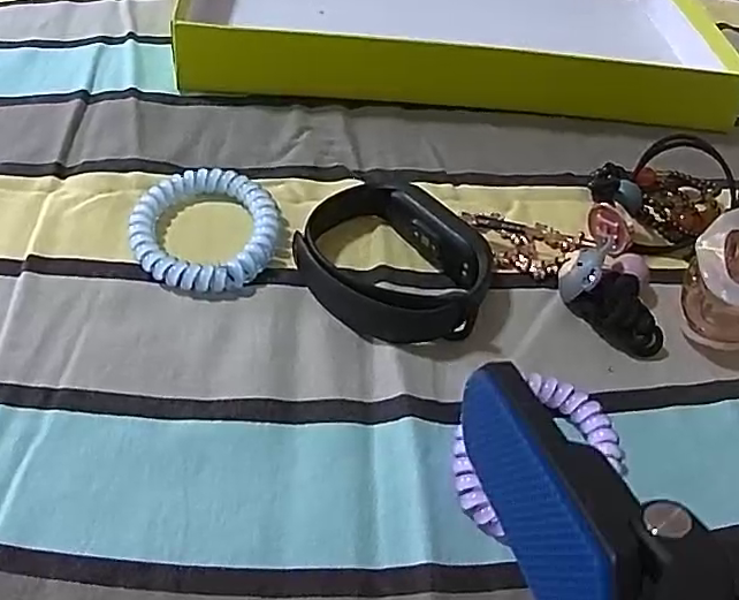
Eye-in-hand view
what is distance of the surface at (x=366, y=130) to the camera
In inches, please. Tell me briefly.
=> Seen from the camera, the surface at (x=366, y=130) lies at a depth of 11.5 inches.
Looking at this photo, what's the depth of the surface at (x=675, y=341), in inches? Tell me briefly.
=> The estimated depth of the surface at (x=675, y=341) from the camera is 9.2 inches.
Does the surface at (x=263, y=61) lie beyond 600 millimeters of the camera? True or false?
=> false
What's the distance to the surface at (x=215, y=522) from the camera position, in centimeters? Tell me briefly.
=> The range from the camera to the surface at (x=215, y=522) is 17.6 centimeters.
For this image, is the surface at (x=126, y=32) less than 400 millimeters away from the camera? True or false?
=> true
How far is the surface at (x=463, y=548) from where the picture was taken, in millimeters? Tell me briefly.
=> From the lens, the surface at (x=463, y=548) is about 180 millimeters away.
